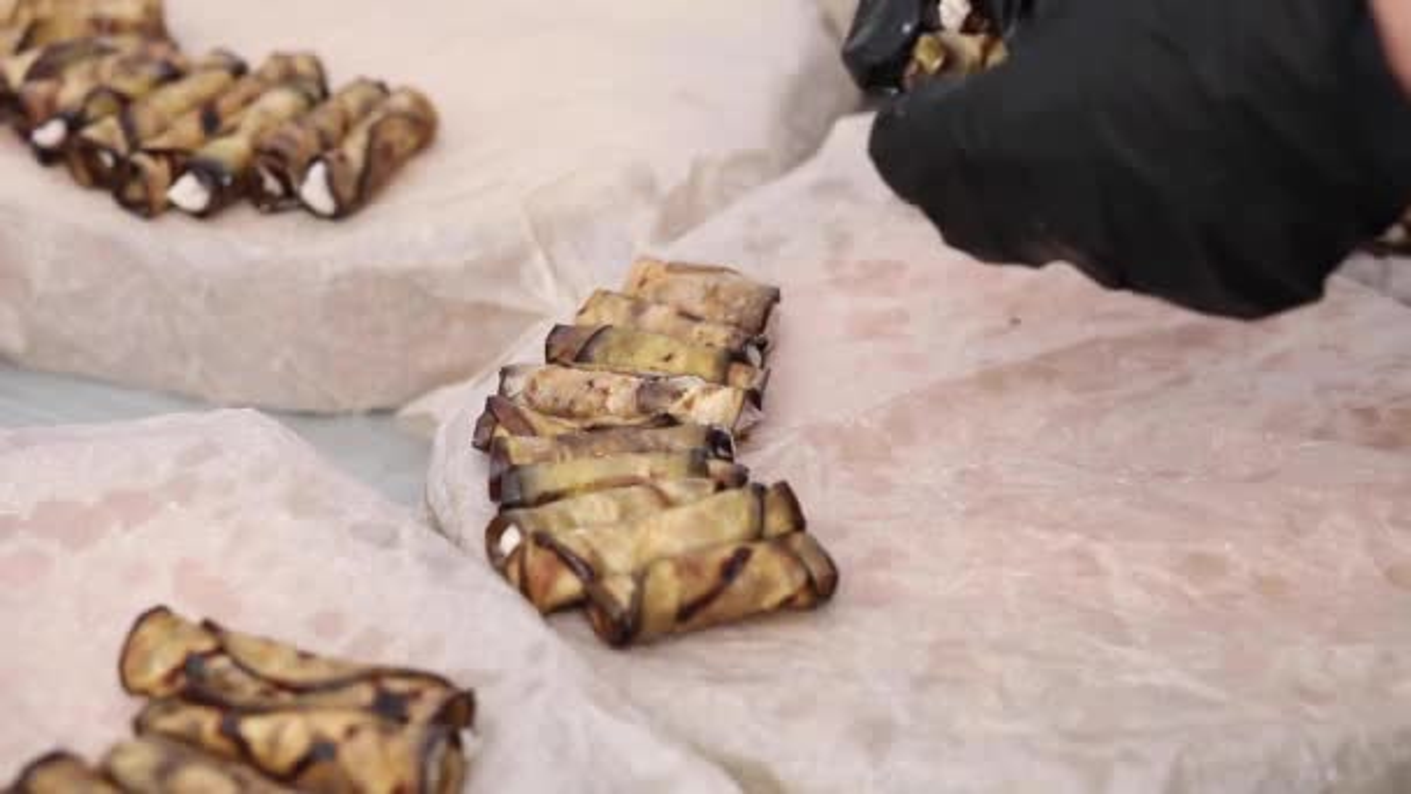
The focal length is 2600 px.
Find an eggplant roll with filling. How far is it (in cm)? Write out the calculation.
Location: (272, 676)
Edge pixels: (124, 648), (472, 709)
Span in the image = sqrt((472 - 124)^2 + (709 - 648)^2) = 353 px
Real span ≈ 8.5 cm
Depth = focal length * real span / span in the image = 2600 * 8.5 / 353 = 62.6 cm
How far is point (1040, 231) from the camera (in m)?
0.654
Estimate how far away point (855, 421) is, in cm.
77.5
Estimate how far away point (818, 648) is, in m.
0.670
